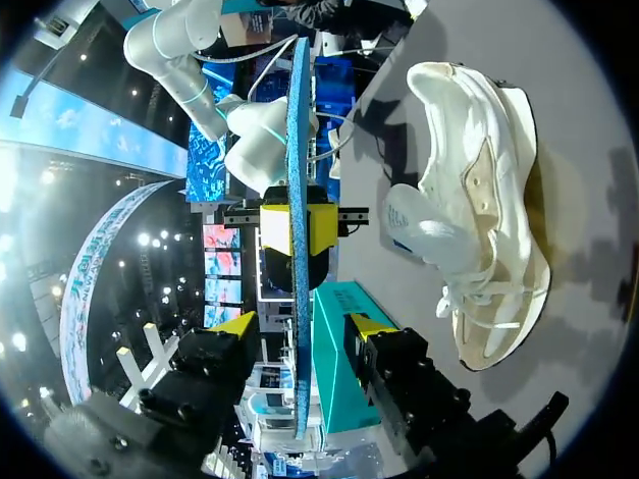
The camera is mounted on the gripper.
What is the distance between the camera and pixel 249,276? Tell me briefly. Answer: About 6.14 m.
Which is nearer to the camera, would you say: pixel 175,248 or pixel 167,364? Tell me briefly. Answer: Pixel 167,364 is the nearer one.
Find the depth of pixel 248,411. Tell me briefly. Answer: Its depth is about 4.23 m.
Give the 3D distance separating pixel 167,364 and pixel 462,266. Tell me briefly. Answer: About 6.29 m apart.
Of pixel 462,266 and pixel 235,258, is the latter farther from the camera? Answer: Yep.
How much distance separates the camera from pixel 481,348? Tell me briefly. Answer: Pixel 481,348 sits about 0.13 m away.
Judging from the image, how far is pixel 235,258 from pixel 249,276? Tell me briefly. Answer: 0.68 m or so.
